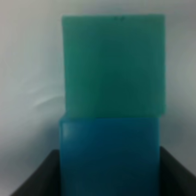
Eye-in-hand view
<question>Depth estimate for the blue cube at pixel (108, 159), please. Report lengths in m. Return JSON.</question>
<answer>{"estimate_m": 0.100}</answer>
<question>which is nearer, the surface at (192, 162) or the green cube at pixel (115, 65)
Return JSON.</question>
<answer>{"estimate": "green cube at pixel (115, 65)"}</answer>
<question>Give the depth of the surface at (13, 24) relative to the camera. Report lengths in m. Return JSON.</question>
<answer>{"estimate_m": 0.127}</answer>
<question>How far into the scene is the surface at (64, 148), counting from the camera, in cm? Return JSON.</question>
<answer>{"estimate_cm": 9.9}</answer>
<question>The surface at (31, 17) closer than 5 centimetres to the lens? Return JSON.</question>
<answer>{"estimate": false}</answer>
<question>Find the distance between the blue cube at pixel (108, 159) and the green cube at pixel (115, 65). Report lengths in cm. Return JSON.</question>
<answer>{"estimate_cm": 3.8}</answer>
